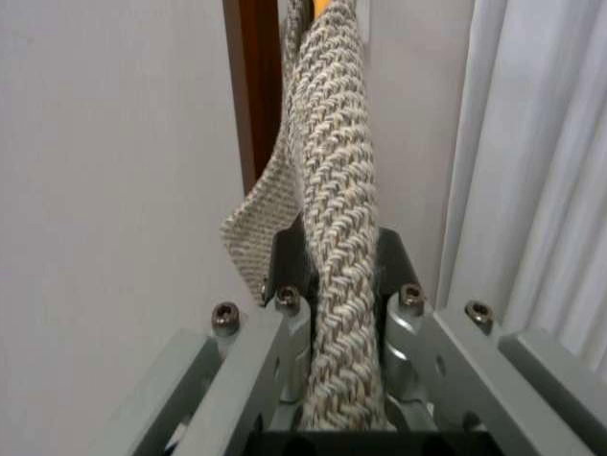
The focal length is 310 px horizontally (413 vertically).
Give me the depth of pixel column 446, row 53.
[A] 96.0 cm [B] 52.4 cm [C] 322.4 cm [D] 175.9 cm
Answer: B
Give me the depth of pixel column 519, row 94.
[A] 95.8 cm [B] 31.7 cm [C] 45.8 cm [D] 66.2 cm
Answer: C
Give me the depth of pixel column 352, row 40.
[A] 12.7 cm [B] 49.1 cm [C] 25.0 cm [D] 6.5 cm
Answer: A
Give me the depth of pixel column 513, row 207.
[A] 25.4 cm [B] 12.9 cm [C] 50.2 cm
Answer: C
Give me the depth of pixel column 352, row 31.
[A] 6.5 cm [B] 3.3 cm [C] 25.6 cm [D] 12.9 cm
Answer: D
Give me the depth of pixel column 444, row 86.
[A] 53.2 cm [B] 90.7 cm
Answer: A
